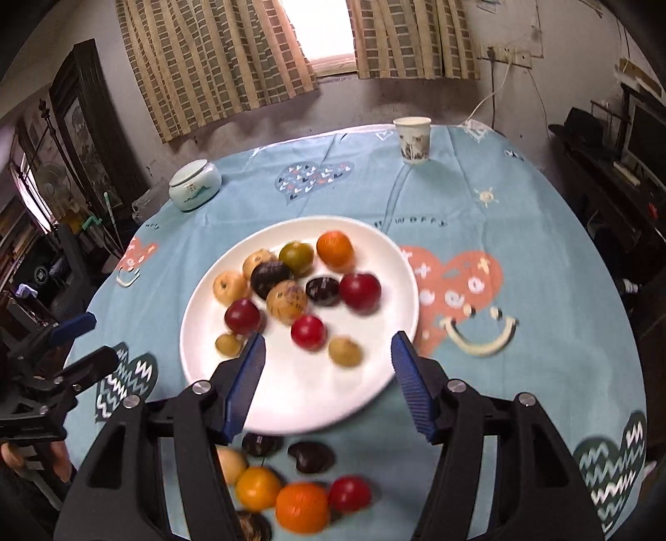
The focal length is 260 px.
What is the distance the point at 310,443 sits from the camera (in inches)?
6.58

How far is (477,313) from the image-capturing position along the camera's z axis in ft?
0.715

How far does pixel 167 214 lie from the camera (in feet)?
1.783

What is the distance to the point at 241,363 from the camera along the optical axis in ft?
0.292

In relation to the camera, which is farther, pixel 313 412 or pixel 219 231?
pixel 219 231

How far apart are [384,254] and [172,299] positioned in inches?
12.33

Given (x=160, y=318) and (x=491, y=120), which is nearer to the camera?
(x=160, y=318)

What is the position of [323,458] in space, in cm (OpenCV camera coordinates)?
(-0.5, 14.3, 15.8)

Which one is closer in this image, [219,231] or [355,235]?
[355,235]

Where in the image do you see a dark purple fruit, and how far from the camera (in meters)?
(269, 276), 0.258 meters

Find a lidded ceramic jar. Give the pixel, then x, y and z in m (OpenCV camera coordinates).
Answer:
(195,185), at (-0.298, -0.192, 0.491)

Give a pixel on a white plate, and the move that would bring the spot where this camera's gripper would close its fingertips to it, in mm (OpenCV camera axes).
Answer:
[299, 395], offset (-28, 73, 77)

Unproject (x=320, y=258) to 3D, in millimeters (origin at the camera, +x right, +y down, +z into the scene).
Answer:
(-10, -16, 283)

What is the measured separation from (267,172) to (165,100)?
1.000 meters

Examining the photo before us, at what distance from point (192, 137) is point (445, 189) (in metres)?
1.327

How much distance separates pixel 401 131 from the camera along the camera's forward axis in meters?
0.400

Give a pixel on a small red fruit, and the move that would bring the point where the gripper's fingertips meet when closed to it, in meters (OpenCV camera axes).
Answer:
(308, 331), offset (-0.020, 0.016, 0.093)

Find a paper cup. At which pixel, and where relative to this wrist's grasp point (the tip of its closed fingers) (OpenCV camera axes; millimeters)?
(413, 140), offset (150, -274, 268)

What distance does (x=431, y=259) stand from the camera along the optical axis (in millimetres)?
276

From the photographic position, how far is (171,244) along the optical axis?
44.6 centimetres

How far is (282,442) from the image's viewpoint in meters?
0.183

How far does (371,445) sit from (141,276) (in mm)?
479
